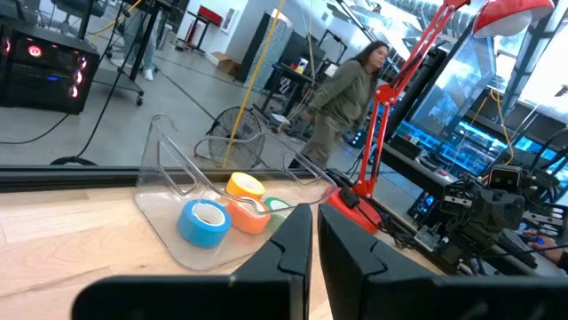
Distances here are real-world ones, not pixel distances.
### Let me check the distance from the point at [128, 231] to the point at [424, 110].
109.3 centimetres.

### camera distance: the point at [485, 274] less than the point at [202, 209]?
No.

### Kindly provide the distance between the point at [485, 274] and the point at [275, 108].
362.1 centimetres.

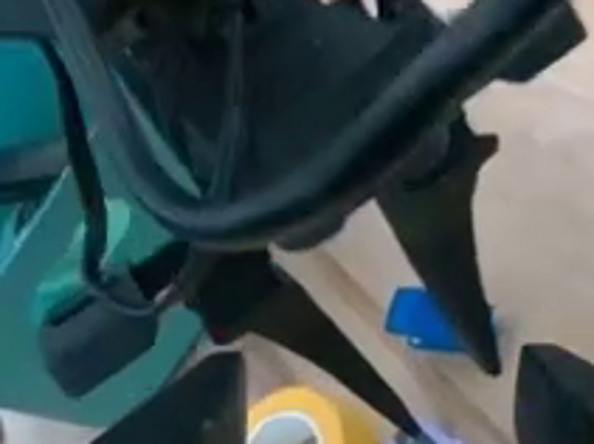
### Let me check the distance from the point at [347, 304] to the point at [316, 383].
3.7 centimetres.

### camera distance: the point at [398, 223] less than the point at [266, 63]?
No.

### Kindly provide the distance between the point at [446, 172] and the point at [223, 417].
18.5 centimetres.

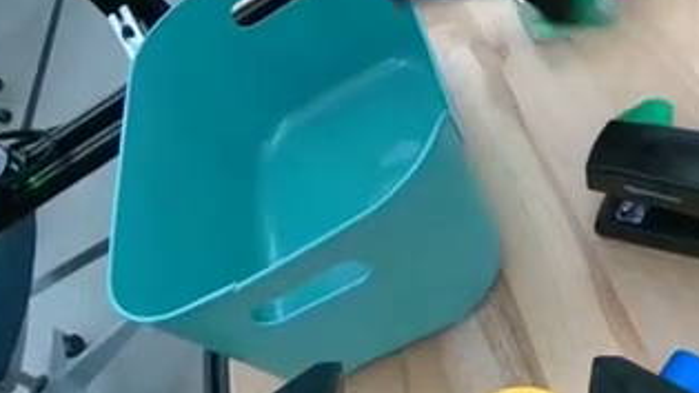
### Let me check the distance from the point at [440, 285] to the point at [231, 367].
17.0 centimetres.

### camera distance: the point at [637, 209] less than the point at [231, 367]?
Yes.

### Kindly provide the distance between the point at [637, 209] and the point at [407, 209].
12.9 centimetres.

